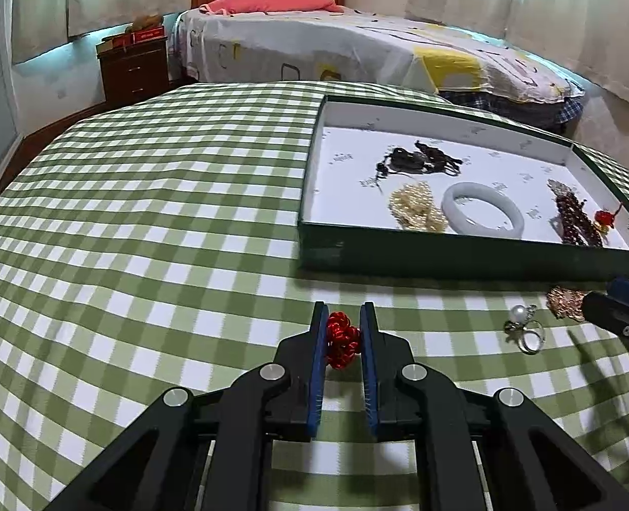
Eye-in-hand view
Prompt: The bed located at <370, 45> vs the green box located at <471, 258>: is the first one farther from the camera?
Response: yes

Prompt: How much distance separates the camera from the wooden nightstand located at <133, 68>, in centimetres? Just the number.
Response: 143.0

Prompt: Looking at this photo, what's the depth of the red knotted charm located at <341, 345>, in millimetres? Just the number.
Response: 119

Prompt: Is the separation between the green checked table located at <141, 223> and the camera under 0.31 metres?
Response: yes

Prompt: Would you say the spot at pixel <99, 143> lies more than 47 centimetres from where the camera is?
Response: no

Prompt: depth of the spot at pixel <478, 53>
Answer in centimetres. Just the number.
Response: 73.6

